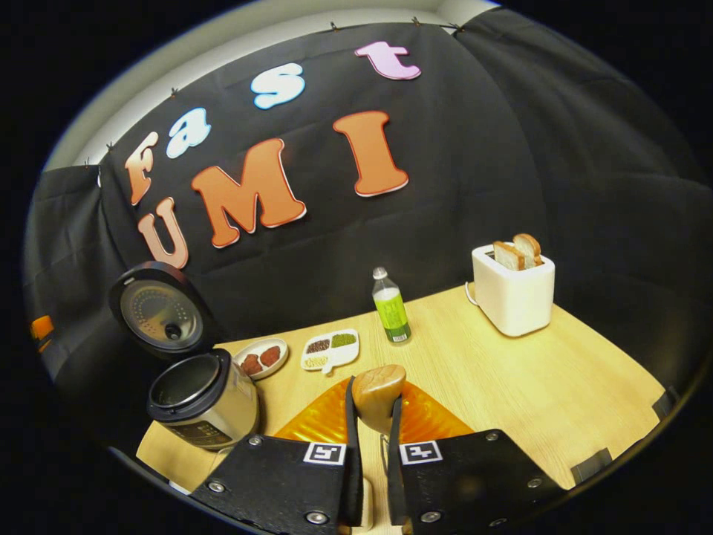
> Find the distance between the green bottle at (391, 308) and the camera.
486 mm.
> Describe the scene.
A gripper with orange fingers holds a wooden object over a light wood table. On the table are an open cooker, two dishes of food, a bottle with a green label and a white toaster with bread in it. Behind it, a black cloth carries colourful letters spelling "Fast UMI".
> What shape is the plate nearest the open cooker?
It is a rounded, oval-looking plate.
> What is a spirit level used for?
It is used to check whether a surface is level or upright.
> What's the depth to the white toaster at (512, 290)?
341 mm.
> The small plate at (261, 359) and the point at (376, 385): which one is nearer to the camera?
The point at (376, 385).
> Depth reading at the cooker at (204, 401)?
257 mm.
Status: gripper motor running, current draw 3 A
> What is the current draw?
The current draw is 3 A.
